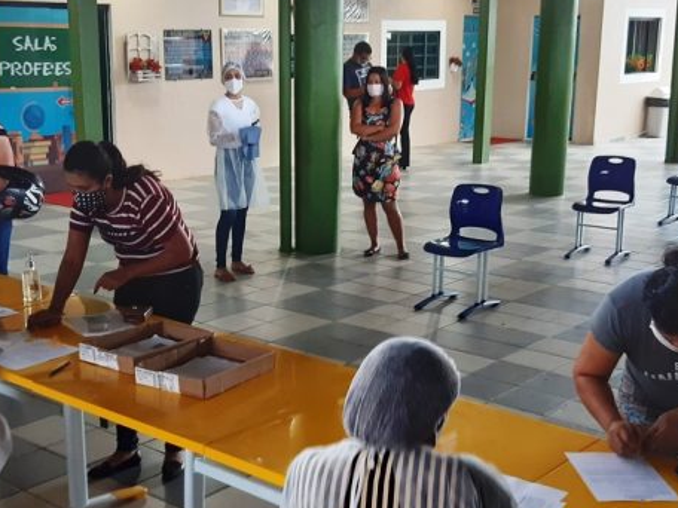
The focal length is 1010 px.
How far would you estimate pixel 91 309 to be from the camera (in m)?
4.42

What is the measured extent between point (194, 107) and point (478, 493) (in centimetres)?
1209

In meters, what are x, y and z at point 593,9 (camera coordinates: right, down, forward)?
(4.54, -4.35, 18.18)

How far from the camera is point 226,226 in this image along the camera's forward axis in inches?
329

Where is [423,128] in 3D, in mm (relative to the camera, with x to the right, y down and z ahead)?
(1451, -2166, 17533)

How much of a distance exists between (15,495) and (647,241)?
24.4 feet

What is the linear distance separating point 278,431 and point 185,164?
10886 mm

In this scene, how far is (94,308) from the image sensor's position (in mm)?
4439

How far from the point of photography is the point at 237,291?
788 centimetres

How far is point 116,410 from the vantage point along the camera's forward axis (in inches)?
128

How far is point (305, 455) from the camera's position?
209 centimetres

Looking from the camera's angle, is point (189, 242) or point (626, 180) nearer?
point (189, 242)

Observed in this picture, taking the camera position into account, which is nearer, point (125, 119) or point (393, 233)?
point (393, 233)

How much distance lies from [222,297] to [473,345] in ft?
6.84

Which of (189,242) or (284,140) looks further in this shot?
(284,140)

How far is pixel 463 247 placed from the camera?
7264 millimetres

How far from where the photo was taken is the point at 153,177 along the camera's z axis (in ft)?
14.4

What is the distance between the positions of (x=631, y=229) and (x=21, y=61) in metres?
7.09

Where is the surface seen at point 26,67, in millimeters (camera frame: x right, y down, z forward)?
(-3619, -2152, 11670)

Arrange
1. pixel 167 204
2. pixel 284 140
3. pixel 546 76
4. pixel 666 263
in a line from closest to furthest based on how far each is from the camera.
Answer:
pixel 666 263 < pixel 167 204 < pixel 284 140 < pixel 546 76

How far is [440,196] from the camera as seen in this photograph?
12458 millimetres

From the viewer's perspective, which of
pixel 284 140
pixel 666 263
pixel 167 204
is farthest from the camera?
pixel 284 140

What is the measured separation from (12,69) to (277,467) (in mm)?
9798
